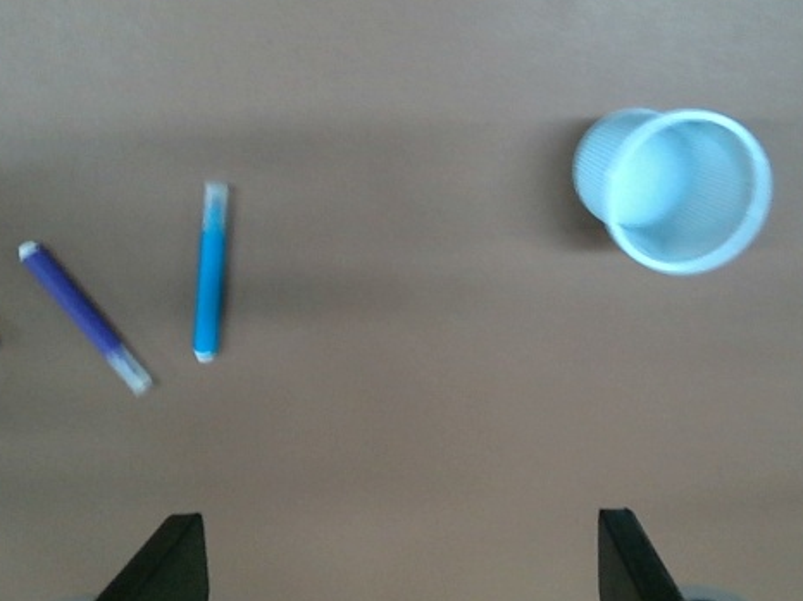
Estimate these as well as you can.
How far would my fingertips travel in a straight line to get to the blue cup seen at <678, 181> (millimetres)?
352
how far left or right do the fingers have to go to be in line with the blue marker seen at <35, 255>
(Unit: millimetres) Count right as positive.
-279
Compute the distance along the gripper's forward axis from the finger tips to the blue marker seen at <35, 255>. (Unit: millimetres)
317
Up or down, going by the wrist camera, to point the end effector at the blue marker seen at <35, 255>?
up
